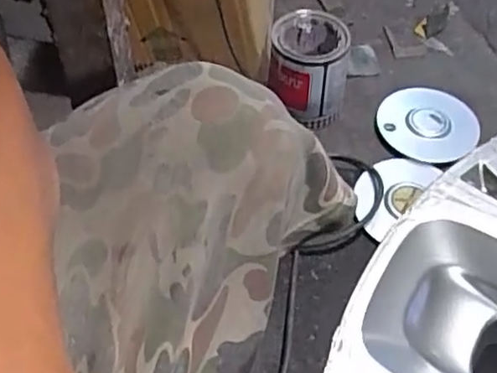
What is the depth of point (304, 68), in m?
0.834
